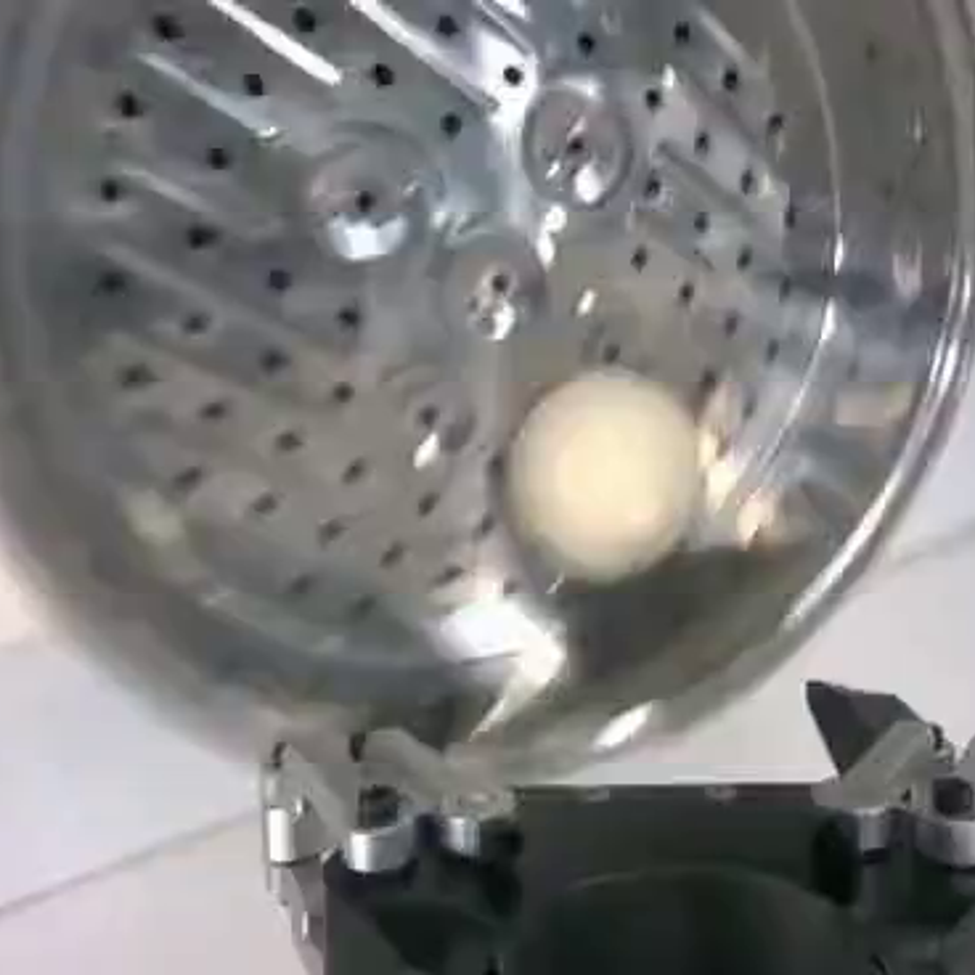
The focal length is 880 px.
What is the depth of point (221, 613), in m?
0.285
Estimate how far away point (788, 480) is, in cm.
35.2
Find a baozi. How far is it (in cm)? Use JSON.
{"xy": [602, 472], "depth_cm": 30.7}
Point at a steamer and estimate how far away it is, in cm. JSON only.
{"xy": [271, 319], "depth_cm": 26.8}
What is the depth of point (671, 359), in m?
0.331
